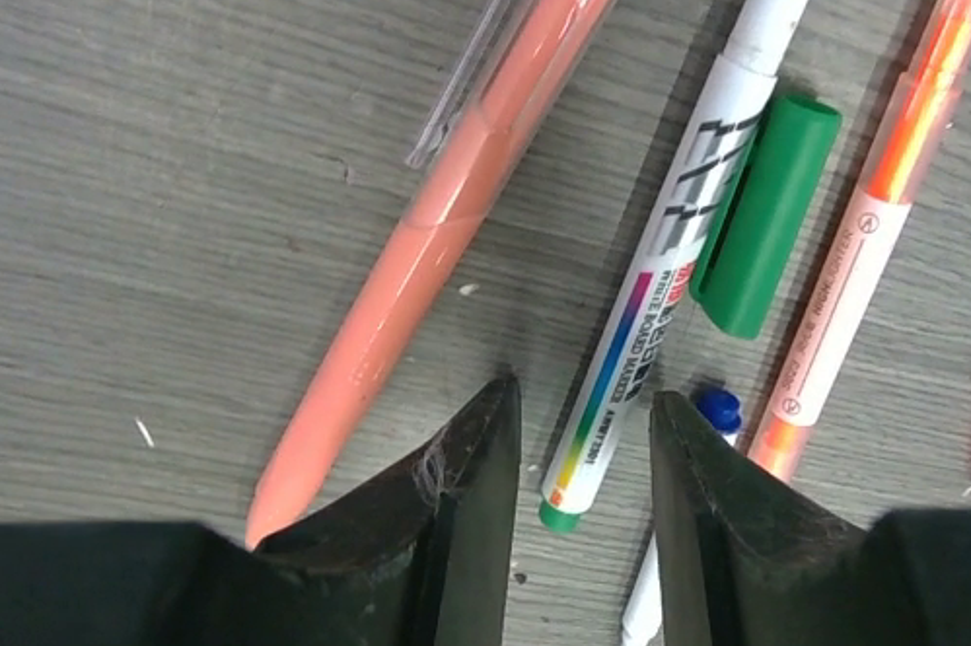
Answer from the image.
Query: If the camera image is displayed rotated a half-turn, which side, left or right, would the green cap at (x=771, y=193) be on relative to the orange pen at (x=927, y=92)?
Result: right
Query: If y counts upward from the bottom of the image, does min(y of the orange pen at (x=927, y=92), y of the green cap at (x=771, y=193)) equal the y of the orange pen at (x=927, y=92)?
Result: no
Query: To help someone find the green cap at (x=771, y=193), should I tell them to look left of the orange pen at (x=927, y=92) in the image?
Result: yes
